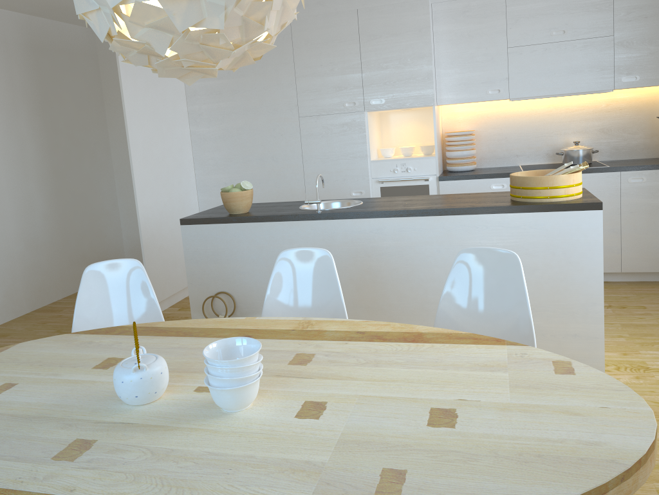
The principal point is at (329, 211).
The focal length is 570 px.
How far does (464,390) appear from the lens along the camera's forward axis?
58.3 inches

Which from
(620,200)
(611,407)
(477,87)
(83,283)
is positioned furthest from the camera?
(477,87)

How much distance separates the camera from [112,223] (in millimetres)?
6370

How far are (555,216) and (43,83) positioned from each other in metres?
4.82

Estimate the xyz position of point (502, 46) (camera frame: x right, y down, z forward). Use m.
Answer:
(1.43, -1.37, 4.73)

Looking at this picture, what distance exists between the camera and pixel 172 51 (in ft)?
4.65

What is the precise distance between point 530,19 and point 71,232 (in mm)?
4724

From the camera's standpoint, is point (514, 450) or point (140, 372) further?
point (140, 372)

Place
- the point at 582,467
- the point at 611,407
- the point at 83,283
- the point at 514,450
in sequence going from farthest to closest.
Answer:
the point at 83,283, the point at 611,407, the point at 514,450, the point at 582,467

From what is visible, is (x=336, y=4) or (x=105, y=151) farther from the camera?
(x=105, y=151)

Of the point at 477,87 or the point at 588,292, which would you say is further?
the point at 477,87

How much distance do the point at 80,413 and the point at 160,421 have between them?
252 millimetres

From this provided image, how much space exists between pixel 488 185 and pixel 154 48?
12.4 ft

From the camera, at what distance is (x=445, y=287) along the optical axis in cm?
237

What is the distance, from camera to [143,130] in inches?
185

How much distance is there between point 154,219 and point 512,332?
341cm

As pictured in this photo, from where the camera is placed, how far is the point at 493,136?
5227 millimetres

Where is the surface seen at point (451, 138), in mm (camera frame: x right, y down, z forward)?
(1086, -652, 5074)

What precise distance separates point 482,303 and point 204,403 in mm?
1236

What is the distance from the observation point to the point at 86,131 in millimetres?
6012

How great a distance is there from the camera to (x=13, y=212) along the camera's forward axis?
16.6ft

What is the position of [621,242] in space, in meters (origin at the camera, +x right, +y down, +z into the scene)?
(2.33, 0.25, 4.53)

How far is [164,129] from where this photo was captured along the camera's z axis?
16.4 feet
